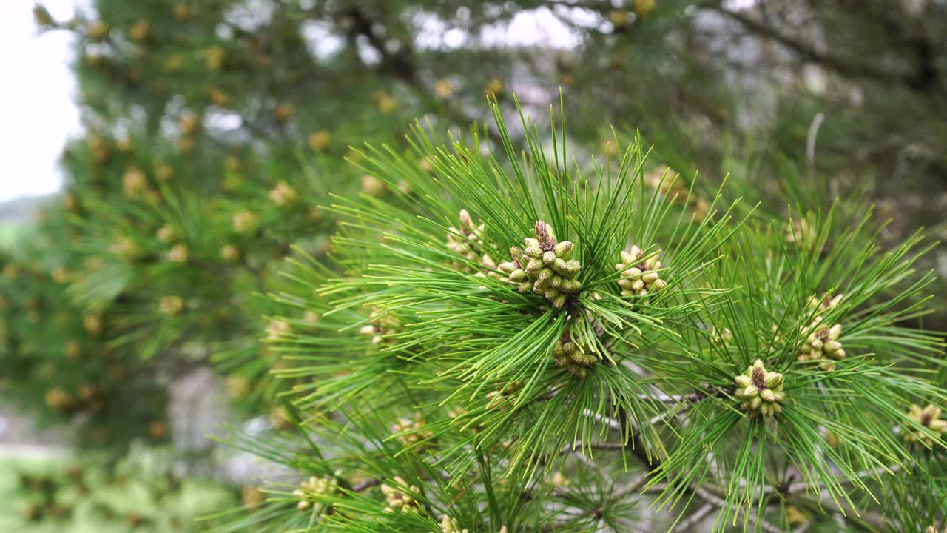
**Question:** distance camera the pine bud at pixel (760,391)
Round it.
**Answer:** Close to 0.41 m.

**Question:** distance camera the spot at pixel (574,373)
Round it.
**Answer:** Close to 0.42 m.

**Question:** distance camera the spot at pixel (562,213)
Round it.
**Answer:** Close to 0.40 m.

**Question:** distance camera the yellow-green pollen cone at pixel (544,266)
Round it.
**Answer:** Close to 0.39 m.

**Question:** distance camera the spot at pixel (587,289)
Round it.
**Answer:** Close to 0.40 m.

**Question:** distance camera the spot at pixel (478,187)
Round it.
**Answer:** Close to 0.41 m.

